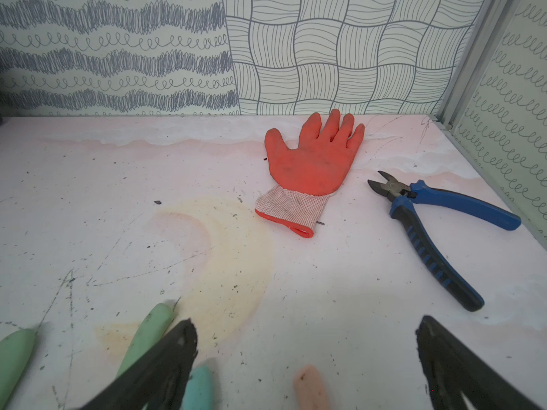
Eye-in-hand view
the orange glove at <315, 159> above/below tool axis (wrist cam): Up: 0.005 metres.
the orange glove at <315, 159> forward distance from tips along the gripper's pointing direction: 0.210 metres.
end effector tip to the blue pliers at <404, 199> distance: 0.183 metres.
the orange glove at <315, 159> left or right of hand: Right.
